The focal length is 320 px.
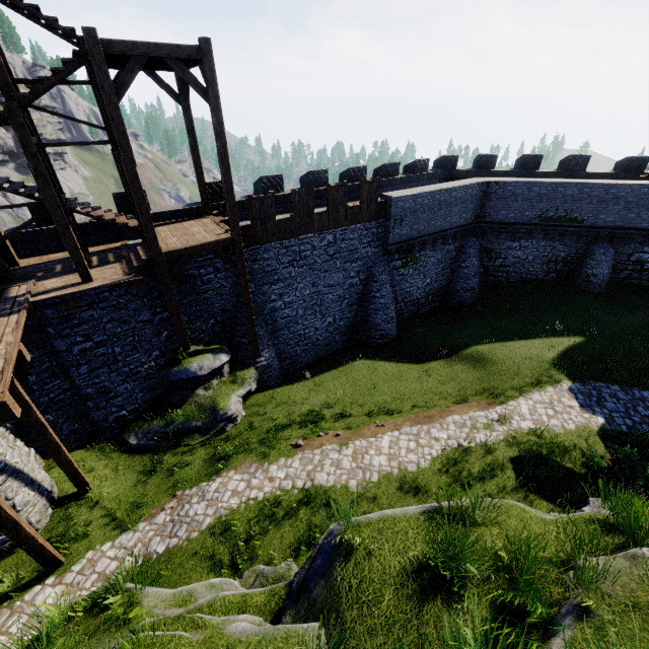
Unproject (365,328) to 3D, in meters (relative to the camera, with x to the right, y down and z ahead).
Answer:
(2.63, 0.23, 20.80)

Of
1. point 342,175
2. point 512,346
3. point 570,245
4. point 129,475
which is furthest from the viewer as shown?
point 570,245

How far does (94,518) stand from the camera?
34.4 ft

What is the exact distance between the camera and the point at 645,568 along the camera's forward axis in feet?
14.8

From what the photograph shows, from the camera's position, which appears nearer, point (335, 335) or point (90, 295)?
point (90, 295)

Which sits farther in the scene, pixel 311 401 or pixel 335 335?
pixel 335 335

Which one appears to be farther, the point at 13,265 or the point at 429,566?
the point at 13,265

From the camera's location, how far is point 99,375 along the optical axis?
12008 millimetres

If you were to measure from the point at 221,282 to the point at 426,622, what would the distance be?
13300mm

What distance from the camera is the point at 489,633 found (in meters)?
3.90

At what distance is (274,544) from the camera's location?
9305 mm

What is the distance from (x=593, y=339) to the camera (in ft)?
58.1

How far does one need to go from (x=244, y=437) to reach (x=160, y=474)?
3244 mm

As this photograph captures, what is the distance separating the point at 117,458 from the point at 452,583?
40.6 ft

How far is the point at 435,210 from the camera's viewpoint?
1945cm

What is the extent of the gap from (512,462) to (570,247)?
59.7 feet

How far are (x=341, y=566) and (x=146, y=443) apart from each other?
1061 centimetres

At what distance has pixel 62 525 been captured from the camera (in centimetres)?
1012

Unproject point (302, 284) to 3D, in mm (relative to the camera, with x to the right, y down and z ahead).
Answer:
(-1156, -2124, 17203)

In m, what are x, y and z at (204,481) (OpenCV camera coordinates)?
(-4.22, 5.51, 11.41)

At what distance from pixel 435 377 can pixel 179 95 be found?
678 inches

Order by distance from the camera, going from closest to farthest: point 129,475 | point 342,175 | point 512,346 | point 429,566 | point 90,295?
1. point 429,566
2. point 90,295
3. point 129,475
4. point 512,346
5. point 342,175

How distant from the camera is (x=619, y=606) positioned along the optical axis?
409 cm
